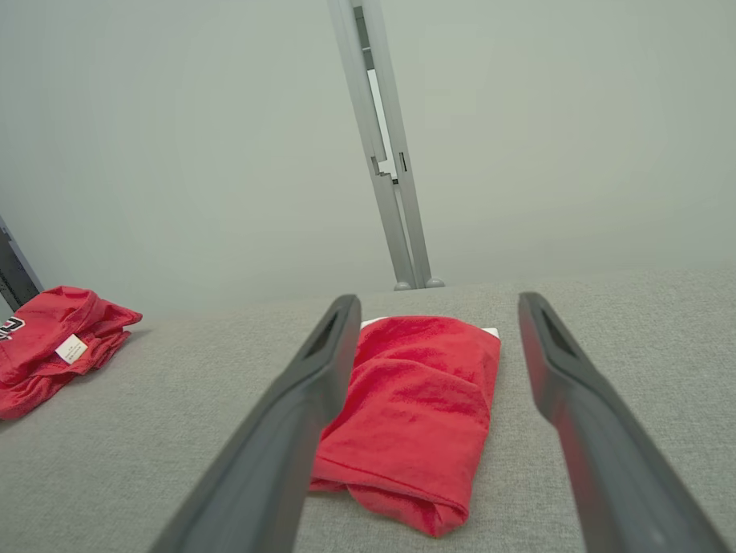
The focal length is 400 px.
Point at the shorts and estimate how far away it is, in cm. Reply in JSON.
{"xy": [417, 404], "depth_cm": 25.3}
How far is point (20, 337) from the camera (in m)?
0.465
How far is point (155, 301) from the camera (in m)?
0.963
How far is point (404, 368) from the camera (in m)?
0.266
